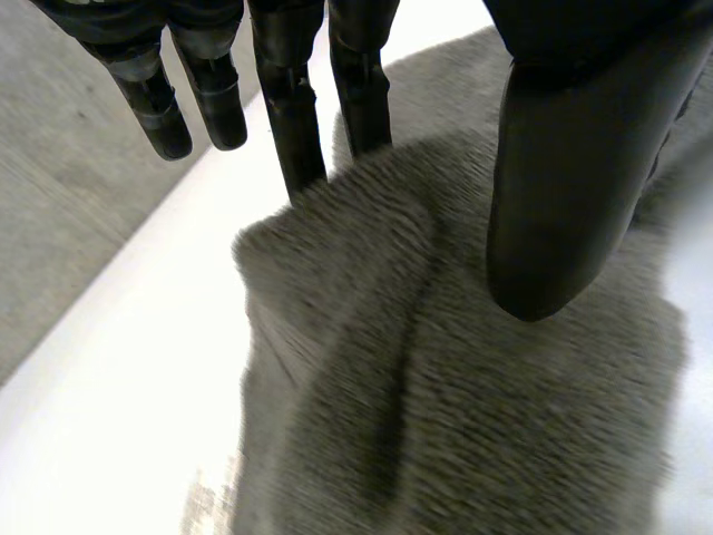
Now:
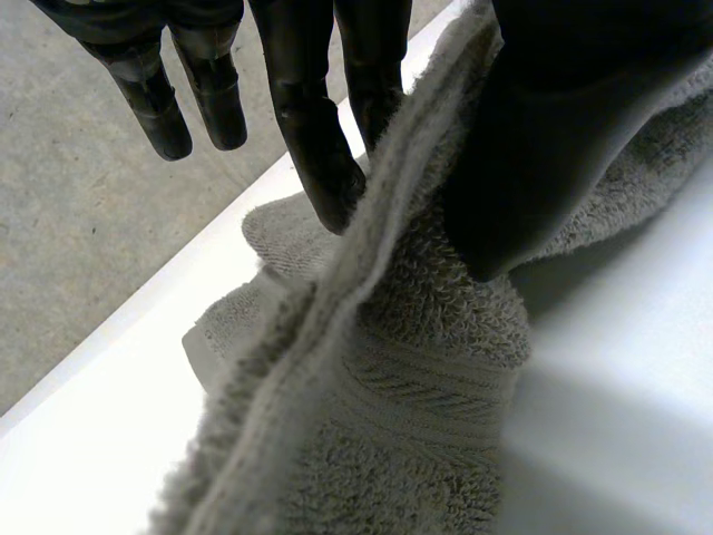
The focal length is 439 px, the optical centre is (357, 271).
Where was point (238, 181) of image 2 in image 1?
[114, 237]
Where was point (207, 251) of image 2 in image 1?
[87, 332]
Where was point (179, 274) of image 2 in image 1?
[55, 365]
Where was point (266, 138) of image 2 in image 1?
[141, 185]
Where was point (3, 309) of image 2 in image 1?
out of view
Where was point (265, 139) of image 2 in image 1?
[140, 187]
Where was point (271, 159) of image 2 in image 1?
[149, 208]
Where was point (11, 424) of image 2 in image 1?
out of view
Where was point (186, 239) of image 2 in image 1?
[59, 314]
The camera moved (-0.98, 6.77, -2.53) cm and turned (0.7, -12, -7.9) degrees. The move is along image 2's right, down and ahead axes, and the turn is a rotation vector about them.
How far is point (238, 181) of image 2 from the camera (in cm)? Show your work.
Same point in image 1: (114, 237)
Lens distortion: small
With the camera's turn undone = (114, 237) rotated by (-0.7, 12, 7.9) degrees = (229, 221)
Disparity in y = 221 - 181 = 40 px
Pixels from centre = 221 - 271 = -50 px
Depth = (focal length * move down - pixels from centre * move ahead) / disparity = (439 * 6.77 - (-50) * (-2.53)) / 40 = (2972.03 - 126.5) / 40 = 2845.53 / 40 = 71.1 cm
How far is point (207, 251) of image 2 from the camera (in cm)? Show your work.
Same point in image 1: (87, 332)
Lens distortion: small
With the camera's turn undone = (87, 332) rotated by (-0.7, 12, 7.9) degrees = (195, 303)
Disparity in y = 303 - 251 = 52 px
Pixels from centre = 303 - 271 = 32 px
Depth = (focal length * move down - pixels from centre * move ahead) / disparity = (439 * 6.77 - 32 * (-2.53)) / 52 = (2972.03 - (-80.96)) / 52 = 3052.99 / 52 = 58.7 cm
